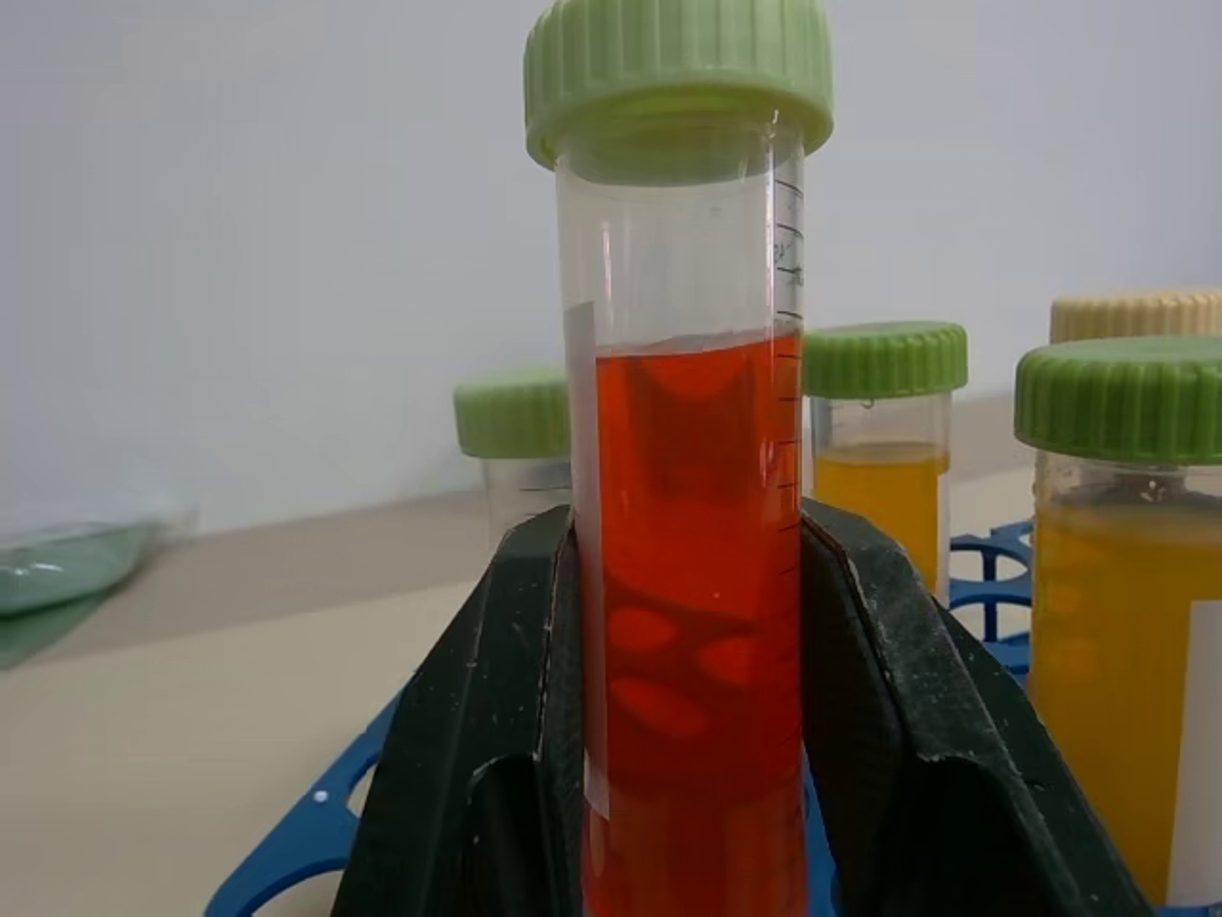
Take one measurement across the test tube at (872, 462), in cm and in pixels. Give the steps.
Actual span ≈ 2.8 cm
Opposite edges: (814, 462), (949, 462)
Apparent span = 949 − 814 = 135 px
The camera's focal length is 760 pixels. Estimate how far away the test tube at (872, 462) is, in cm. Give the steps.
Distance = focal length × actual span / apparent span = 760 × 2.8 / 135 = 15.8 cm
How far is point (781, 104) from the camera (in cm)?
7.3
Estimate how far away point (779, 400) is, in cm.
8.1
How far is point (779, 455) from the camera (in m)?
0.081
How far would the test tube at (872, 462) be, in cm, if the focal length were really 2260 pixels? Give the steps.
Distance = focal length × actual span / apparent span = 2260 × 2.8 / 135 = 46.9 cm
